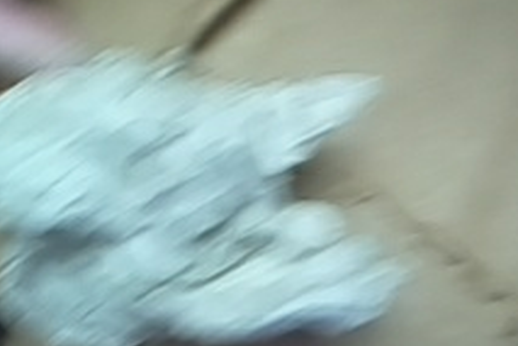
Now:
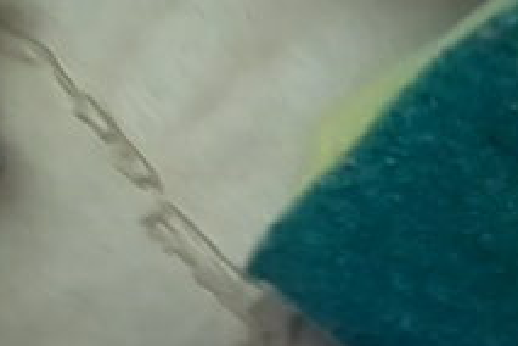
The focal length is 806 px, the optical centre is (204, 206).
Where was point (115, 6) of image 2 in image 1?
[428, 135]
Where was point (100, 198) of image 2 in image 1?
[456, 318]
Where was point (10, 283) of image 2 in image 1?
out of view
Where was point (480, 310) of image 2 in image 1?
out of view
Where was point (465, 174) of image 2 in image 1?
out of view
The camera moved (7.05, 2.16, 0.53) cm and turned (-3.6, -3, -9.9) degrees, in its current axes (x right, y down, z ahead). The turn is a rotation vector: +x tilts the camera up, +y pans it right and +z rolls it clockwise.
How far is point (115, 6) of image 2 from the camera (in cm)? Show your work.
Same point in image 1: (428, 135)
Lens distortion: small
Corrected for the turn = (428, 135) rotated by (3.6, 3, 9.9) degrees = (489, 127)
Parallax in x = 489 - 115 = 374 px
Pixels from centre = 489 - 204 = 285 px
Depth = (focal length * move right - pixels from centre * move ahead) / parallax = (806 * 7.05 - 285 * 0.53) / 374 = (5682.3 - 151.05) / 374 = 5531.25 / 374 = 14.8 cm
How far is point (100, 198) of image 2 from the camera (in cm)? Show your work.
Same point in image 1: (456, 318)
Lens distortion: small
Corrected for the turn = (456, 318) rotated by (3.6, 3, 9.9) degrees = (482, 314)
Parallax in x = 482 - 100 = 382 px
Pixels from centre = 482 - 204 = 278 px
Depth = (focal length * move right - pixels from centre * move ahead) / parallax = (806 * 7.05 - 278 * 0.53) / 382 = (5682.3 - 147.34) / 382 = 5534.96 / 382 = 14.5 cm
